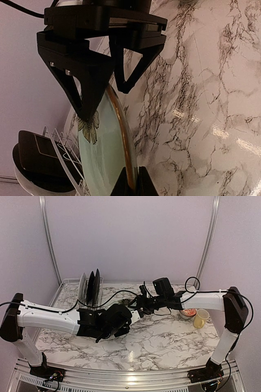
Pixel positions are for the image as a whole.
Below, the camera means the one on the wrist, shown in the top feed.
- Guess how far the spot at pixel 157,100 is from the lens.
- 11.3 in
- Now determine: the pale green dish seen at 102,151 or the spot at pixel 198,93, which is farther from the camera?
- The spot at pixel 198,93
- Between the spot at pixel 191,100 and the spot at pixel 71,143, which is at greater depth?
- The spot at pixel 71,143
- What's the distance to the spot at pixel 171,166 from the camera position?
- 9.0 in
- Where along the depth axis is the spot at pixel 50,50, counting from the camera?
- 3.5 in
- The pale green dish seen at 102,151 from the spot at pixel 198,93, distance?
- 7.5 in
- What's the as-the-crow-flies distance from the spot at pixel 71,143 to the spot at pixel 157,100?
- 15.3 in
